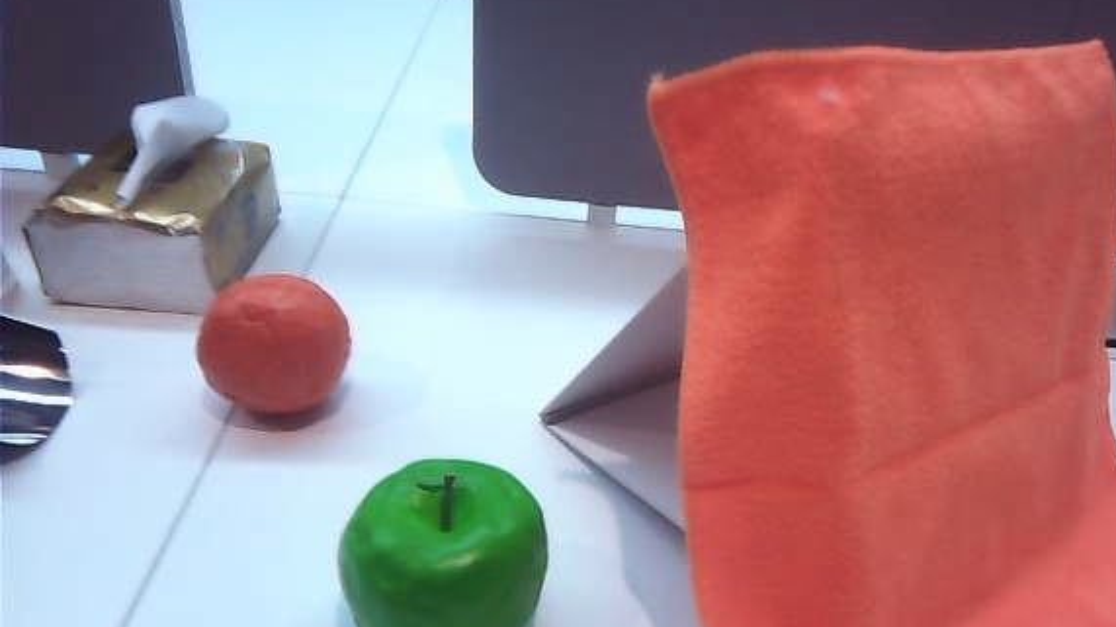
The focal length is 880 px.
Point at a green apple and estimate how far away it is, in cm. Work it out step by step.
Position in the image: (444, 543)
Endpoints: (339, 565), (546, 565)
Span in the image = 546 − 339 = 207 px
Real span ≈ 7.7 cm
Distance from the camera = focal length × real span / span in the image = 880 × 7.7 / 207 = 32.7 cm
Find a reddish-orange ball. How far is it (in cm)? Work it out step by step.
Position in the image: (276, 338)
Endpoints: (273, 274), (273, 413)
Span in the image = 413 − 274 = 139 px
Real span ≈ 7.0 cm
Distance from the camera = focal length × real span / span in the image = 880 × 7.0 / 139 = 44.3 cm
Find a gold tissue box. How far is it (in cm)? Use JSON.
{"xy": [163, 254], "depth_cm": 51.5}
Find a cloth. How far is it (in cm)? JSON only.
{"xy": [931, 549], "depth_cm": 36.9}
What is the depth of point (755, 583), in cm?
33.9
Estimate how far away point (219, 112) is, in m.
0.596
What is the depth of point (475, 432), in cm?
48.2
